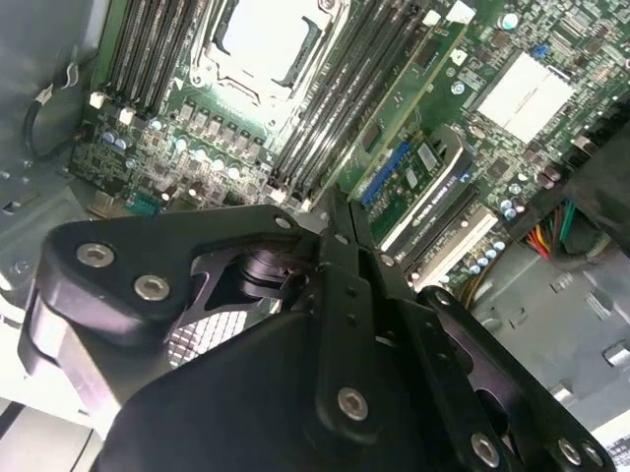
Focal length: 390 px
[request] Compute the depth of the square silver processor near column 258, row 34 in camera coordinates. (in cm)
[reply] 23.4 cm
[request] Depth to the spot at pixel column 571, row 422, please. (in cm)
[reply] 9.1 cm
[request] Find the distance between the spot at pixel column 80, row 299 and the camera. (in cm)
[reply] 6.6 cm
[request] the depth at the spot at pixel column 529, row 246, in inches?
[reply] 10.9 in
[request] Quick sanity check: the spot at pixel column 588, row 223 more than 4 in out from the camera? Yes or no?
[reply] yes
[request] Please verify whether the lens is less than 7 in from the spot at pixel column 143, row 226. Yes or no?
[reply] yes
